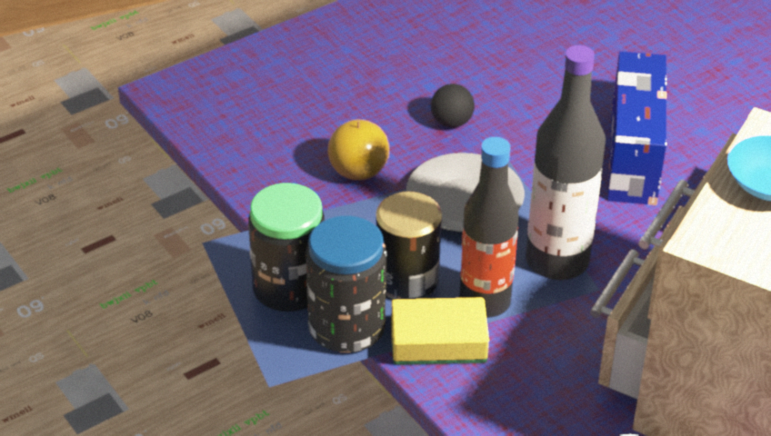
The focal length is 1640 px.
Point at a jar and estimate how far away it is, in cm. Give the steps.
Pixel: (282, 244)
Endpoints: (269, 307), (292, 184)
Span in the image = √((292 - 269)² + (307 - 184)²) = 125 px
True span ≈ 14.5 cm
Distance from the camera = focal length · true span / span in the image = 1640 · 14.5 / 125 = 190.2 cm
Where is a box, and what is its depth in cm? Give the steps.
Pixel: (637, 128)
Endpoints: (611, 127), (666, 129)
Span in the image = √((666 - 611)² + (129 - 127)²) = 55 px
True span ≈ 6.5 cm
Distance from the camera = focal length · true span / span in the image = 1640 · 6.5 / 55 = 193.8 cm
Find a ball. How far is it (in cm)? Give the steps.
Pixel: (452, 105)
Endpoints: (431, 105), (474, 105)
Span in the image = 474 - 431 = 43 px
True span ≈ 5.4 cm
Distance from the camera = focal length · true span / span in the image = 1640 · 5.4 / 43 = 206.0 cm
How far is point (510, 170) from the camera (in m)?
2.03
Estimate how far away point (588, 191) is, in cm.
183.0
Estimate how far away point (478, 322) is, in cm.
181.4
